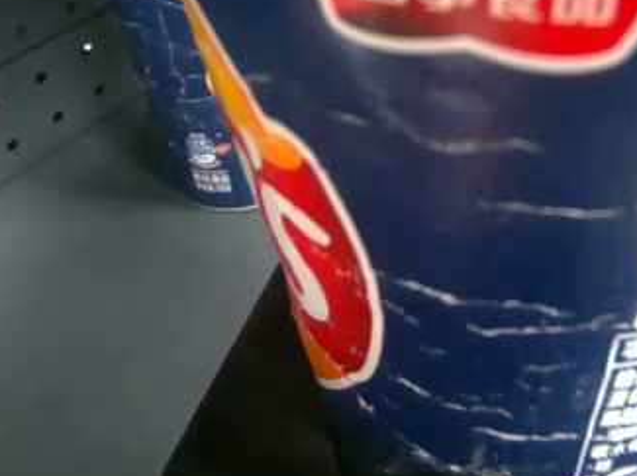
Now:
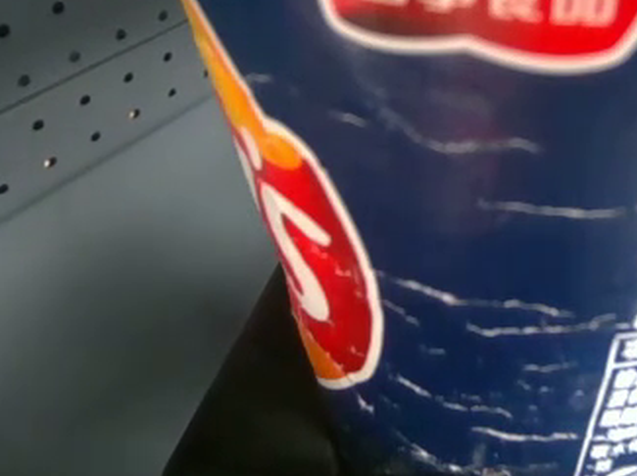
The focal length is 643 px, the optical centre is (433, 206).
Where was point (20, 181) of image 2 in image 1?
out of view
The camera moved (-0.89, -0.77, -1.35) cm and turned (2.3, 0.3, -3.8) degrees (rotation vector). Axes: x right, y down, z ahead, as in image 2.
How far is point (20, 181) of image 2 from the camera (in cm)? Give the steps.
In image 1: out of view, so can't triangulate
Estimated depth ≈ 27.9 cm
